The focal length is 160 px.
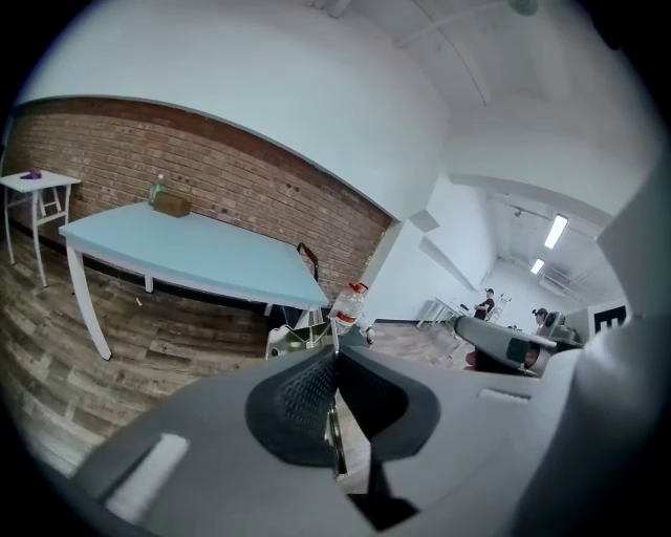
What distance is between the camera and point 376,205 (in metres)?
1.371

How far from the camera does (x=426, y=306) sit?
289.4 cm

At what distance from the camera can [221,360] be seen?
80.8 centimetres

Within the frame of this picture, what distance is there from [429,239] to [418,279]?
0.775 metres

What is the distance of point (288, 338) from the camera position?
4.91 inches

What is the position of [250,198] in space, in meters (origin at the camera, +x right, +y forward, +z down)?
(-0.616, 1.014, -0.500)

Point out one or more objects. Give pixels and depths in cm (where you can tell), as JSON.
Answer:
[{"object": "big water bottle", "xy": [348, 305]}, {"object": "brown box", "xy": [173, 205]}, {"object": "small white table", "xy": [39, 184]}, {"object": "light blue table", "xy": [189, 253], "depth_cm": 48.4}]

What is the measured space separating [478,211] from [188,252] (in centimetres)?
381.1

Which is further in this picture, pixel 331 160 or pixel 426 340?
pixel 426 340

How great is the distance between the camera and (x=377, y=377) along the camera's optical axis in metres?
0.068

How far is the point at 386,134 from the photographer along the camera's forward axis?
1.070m

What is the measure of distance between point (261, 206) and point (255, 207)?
4.7 cm

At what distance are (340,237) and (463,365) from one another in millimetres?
3077

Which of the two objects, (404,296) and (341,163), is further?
(404,296)

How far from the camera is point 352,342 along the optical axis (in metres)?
1.405

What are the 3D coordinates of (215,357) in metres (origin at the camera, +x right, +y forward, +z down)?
(-0.776, 0.800, 0.584)

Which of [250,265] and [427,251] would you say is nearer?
[250,265]

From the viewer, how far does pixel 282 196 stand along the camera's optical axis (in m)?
1.108
